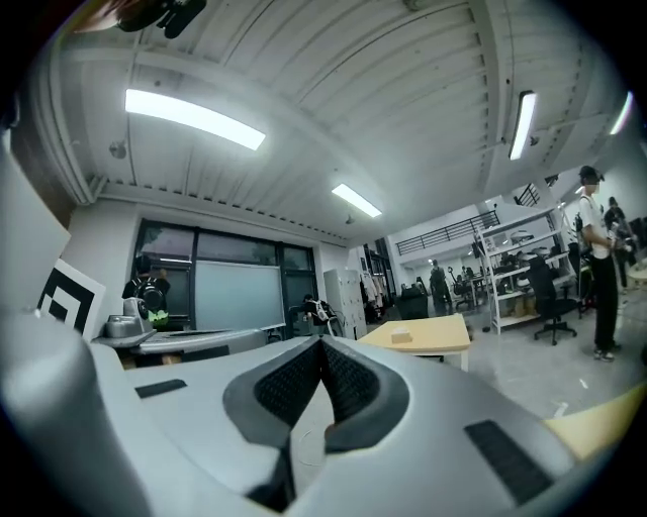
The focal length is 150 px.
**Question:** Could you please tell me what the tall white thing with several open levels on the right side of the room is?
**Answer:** It is a metal shelving rack with items on its shelves.

**Question:** I'd like the distance from the camera to the small tissue box at column 401, row 334. [m]
**Answer:** Estimated at 1.10 meters.

**Question:** Quick one: depth of the point at column 215, row 243 in m?
**Answer:** Around 2.28 meters.

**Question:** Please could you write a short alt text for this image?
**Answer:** Fisheye view over a grey gripper into a busy indoor workspace with people and furniture.

**Question:** From this vantage point, how far off is the point at column 349, row 289 in m?
**Answer:** 3.37 meters from the camera.

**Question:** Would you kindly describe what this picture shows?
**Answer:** A wide-angle view from a robot or gripper shows a bright workshop-like room with a light wooden-topped table, shelving, office chairs, large windows and a few people standing on the right.

